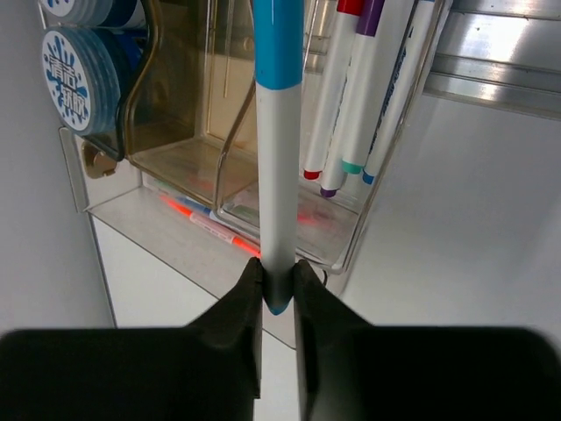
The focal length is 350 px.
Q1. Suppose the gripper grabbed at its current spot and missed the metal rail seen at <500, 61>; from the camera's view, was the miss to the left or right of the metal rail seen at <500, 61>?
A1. left

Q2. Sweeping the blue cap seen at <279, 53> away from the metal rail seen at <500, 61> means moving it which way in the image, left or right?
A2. left

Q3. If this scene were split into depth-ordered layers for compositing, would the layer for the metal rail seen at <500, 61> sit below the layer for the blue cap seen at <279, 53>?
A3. yes

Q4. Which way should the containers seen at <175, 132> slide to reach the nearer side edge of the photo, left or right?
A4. left

